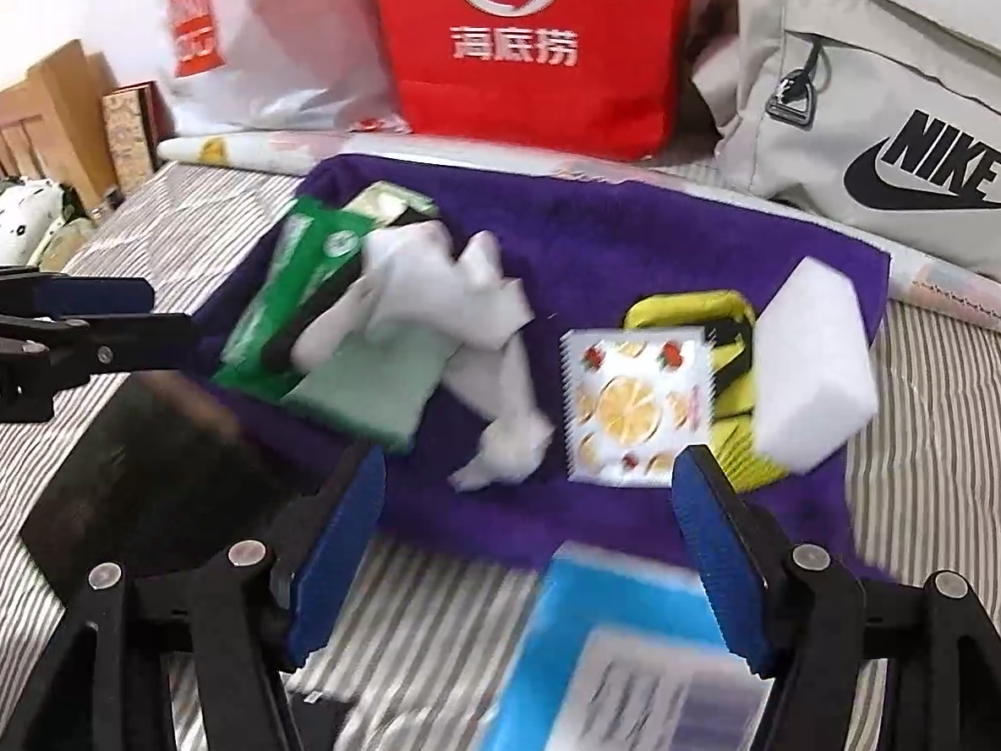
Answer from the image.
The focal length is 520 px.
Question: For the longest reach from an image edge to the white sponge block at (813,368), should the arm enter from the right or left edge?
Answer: Left.

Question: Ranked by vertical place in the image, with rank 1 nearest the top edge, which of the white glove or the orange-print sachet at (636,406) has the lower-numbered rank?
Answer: The white glove.

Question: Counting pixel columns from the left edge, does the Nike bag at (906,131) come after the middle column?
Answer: Yes.

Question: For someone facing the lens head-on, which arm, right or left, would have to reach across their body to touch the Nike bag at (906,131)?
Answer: Right.

